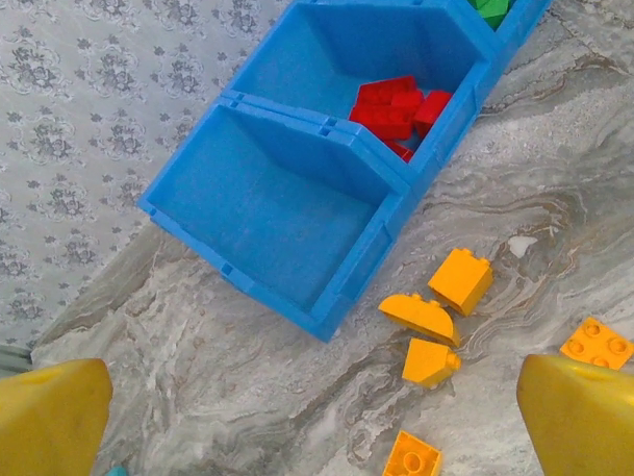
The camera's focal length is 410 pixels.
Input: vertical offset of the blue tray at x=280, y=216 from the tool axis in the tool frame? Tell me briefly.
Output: It's 12.4 cm down.
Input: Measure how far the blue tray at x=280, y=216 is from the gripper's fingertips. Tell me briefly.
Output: The blue tray is 39.1 cm away.
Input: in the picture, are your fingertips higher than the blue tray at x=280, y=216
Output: No.
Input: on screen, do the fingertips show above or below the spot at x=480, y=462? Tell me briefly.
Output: In the photo, the fingertips are above the spot at x=480, y=462.
